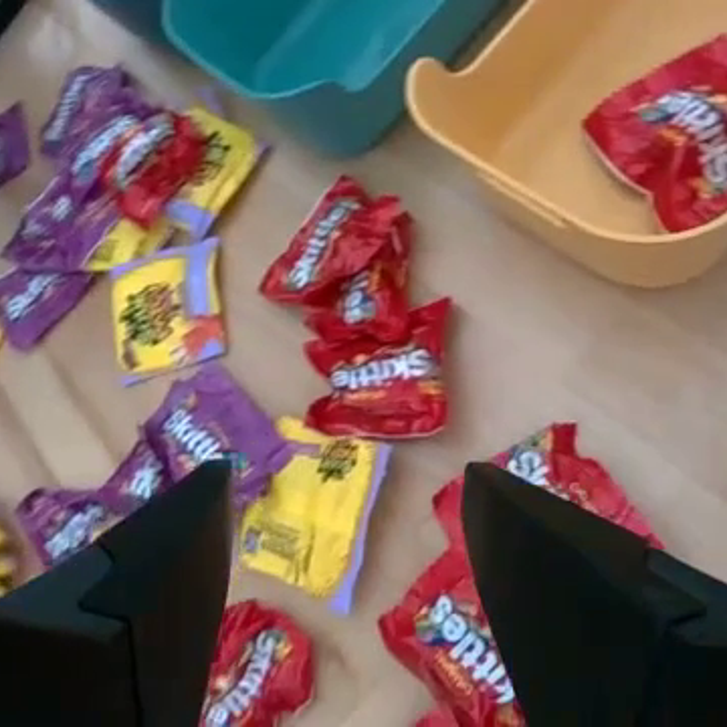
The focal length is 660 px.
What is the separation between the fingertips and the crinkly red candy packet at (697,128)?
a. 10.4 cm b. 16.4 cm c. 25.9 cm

c

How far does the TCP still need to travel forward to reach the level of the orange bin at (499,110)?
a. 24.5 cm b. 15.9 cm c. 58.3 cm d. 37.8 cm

a

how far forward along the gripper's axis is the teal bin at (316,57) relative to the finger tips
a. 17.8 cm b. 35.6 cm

b

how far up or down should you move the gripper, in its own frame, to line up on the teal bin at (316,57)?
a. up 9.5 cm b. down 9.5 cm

a

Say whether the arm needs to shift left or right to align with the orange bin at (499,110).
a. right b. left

a

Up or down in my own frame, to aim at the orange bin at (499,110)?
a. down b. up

b

